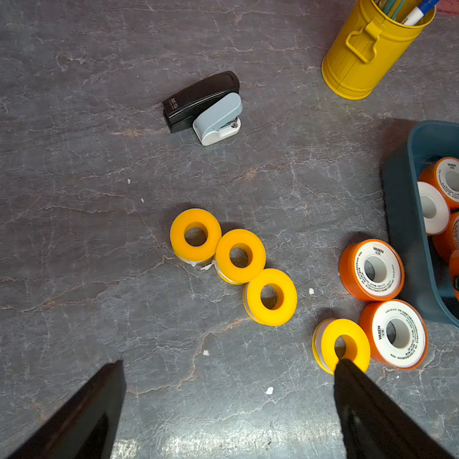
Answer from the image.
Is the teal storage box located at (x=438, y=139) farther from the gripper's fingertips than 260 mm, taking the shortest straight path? Yes.
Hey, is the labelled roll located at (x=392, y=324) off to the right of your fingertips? Yes.
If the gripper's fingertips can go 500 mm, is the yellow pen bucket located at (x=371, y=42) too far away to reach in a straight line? No.
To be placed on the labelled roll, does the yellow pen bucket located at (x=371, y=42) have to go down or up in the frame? Down.
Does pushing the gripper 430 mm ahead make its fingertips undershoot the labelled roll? No.
